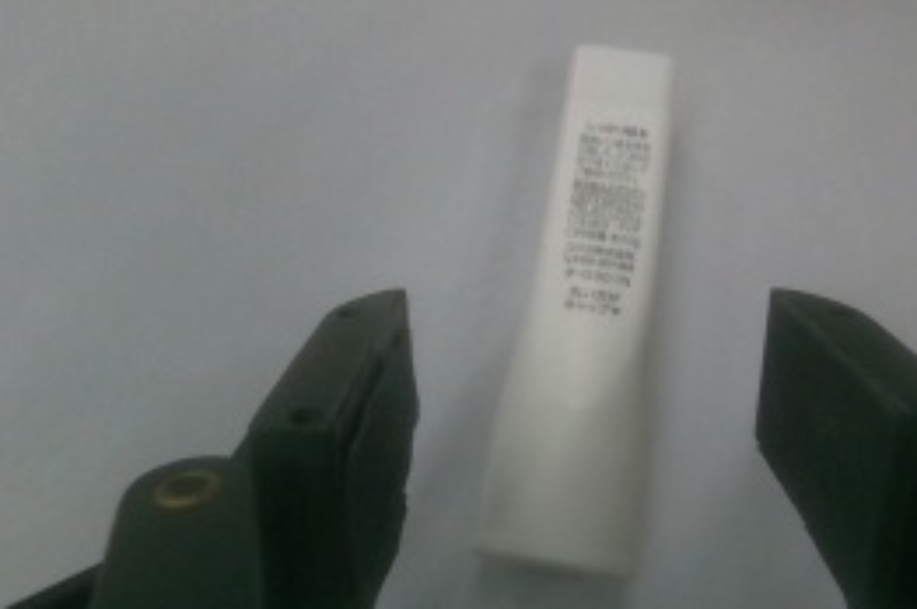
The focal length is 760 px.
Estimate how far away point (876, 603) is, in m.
0.075
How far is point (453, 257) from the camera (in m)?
0.147
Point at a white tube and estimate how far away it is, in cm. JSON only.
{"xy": [568, 456], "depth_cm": 12.5}
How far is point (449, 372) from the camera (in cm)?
13.9
